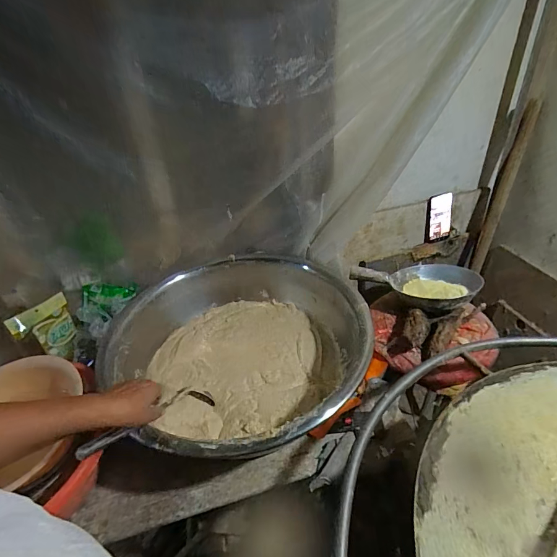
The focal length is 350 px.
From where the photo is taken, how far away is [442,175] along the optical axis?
3.565 ft

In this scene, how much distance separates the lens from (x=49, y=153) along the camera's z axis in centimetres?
82.9

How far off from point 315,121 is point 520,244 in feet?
2.48

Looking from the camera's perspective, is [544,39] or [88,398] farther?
[544,39]

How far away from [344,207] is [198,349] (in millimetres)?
553

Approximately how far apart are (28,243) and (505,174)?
138.1 centimetres

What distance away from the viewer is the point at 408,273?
105.1cm

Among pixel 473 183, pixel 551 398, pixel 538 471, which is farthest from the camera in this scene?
pixel 473 183

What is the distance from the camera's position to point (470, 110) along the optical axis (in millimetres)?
939

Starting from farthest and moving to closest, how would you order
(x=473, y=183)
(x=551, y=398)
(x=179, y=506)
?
(x=473, y=183), (x=179, y=506), (x=551, y=398)

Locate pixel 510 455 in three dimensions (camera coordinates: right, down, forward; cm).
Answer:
(32.5, 24.8, 49.4)

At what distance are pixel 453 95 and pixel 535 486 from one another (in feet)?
2.71

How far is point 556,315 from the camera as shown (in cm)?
102.9

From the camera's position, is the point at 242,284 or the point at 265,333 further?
the point at 242,284

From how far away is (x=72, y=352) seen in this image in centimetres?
90.4

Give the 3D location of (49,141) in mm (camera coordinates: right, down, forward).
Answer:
(-526, -314, 810)

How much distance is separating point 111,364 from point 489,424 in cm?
72.2

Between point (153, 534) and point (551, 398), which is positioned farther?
point (153, 534)

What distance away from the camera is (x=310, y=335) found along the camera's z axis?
957 millimetres

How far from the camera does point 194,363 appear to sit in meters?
0.90

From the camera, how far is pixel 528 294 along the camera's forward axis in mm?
1107

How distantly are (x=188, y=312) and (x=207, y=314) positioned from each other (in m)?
0.05

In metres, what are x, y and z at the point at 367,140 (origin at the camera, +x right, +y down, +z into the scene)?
(0.231, -0.358, 0.918)
